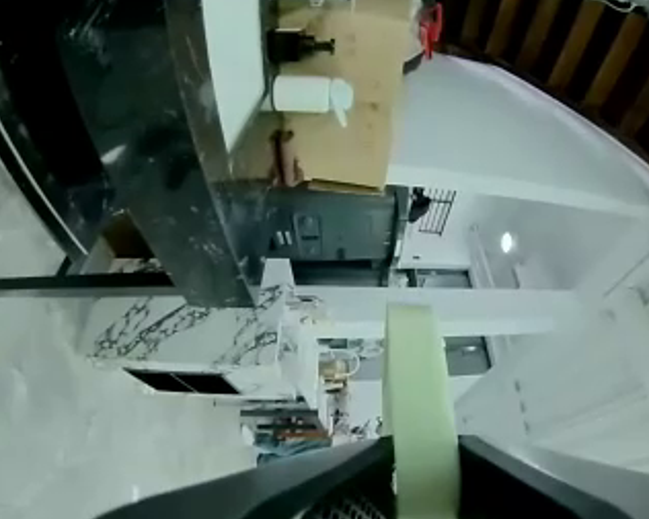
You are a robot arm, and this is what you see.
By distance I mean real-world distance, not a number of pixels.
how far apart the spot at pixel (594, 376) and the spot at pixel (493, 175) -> About 7 feet.
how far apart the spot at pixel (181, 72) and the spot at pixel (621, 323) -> About 8 feet.
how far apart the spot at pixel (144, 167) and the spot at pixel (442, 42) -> About 9 feet.
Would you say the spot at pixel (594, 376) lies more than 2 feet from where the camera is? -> Yes.
